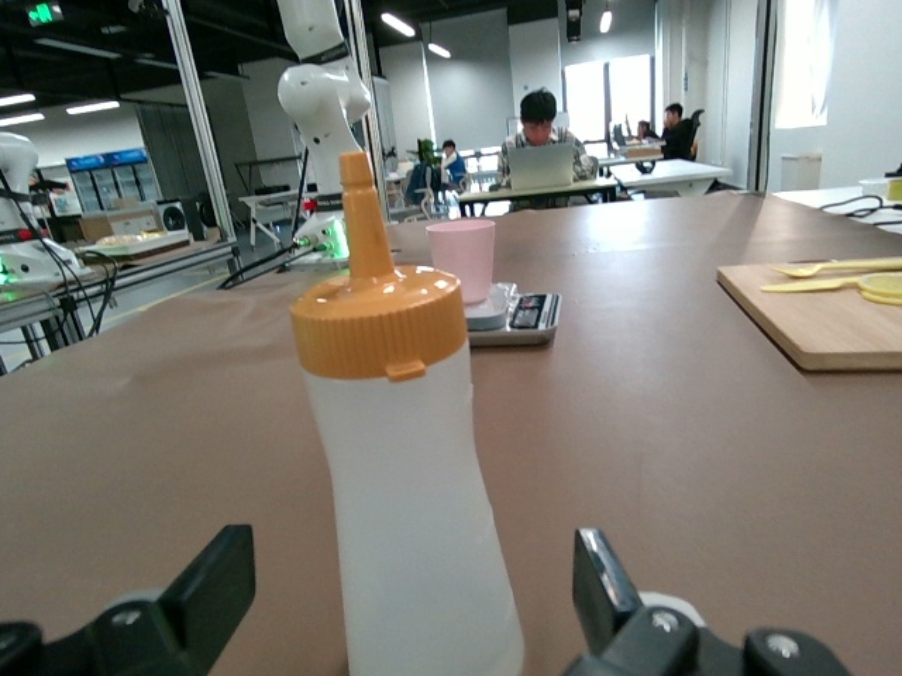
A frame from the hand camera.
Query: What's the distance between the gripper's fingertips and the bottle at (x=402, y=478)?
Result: 2.9 centimetres away.
